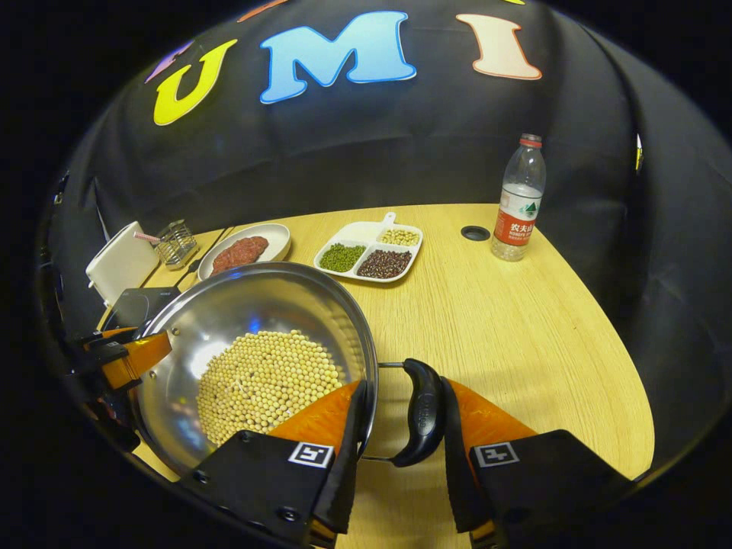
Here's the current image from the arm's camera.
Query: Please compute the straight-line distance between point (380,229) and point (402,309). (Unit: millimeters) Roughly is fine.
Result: 207 mm
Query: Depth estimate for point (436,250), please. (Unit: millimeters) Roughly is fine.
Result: 401 mm
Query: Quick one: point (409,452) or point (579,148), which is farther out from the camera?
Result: Point (579,148)
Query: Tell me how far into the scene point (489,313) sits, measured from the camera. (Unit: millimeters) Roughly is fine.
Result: 272 mm
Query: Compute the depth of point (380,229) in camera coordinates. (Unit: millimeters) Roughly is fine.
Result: 450 mm
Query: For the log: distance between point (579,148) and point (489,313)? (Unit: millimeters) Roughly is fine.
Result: 525 mm
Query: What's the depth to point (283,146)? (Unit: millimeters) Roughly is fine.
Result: 491 mm
